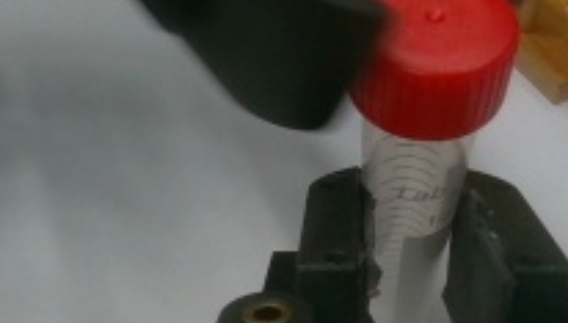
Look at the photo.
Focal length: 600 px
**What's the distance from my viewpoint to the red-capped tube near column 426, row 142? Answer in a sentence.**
From the viewpoint of this photo, the red-capped tube near column 426, row 142 is 7.2cm away.

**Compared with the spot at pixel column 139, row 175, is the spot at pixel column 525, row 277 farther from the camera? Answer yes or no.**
no

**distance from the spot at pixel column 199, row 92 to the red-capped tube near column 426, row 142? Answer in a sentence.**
As the crow flies, the spot at pixel column 199, row 92 to the red-capped tube near column 426, row 142 is 26.7cm.

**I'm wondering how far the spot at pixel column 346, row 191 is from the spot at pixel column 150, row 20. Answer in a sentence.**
Measured in 3D, the distance from the spot at pixel column 150, row 20 to the spot at pixel column 346, row 191 is 31.0cm.

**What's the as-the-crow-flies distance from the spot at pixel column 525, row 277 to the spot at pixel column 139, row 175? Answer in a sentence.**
From the spot at pixel column 525, row 277 to the spot at pixel column 139, row 175 it is 24.4cm.

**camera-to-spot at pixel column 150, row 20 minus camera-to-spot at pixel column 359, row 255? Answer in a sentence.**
The extra depth of the spot at pixel column 150, row 20 over the spot at pixel column 359, row 255 is 30.1cm.

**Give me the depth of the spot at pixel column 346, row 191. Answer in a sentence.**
The picture puts the spot at pixel column 346, row 191 at a depth of 9.3cm.

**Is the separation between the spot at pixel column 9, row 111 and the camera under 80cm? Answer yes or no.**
yes

